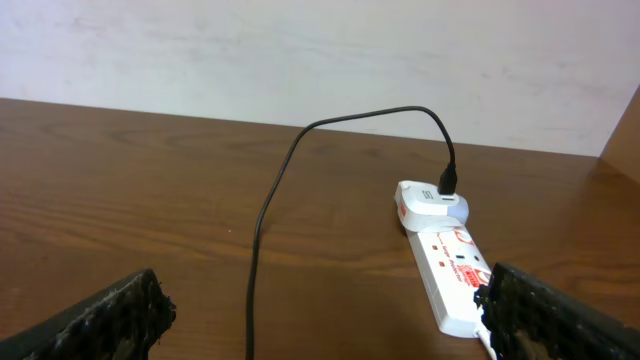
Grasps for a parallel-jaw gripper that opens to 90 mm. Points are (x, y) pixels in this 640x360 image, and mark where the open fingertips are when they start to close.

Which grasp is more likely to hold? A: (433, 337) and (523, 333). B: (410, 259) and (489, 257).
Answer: B

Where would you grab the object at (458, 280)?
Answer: [[399, 231], [470, 230]]

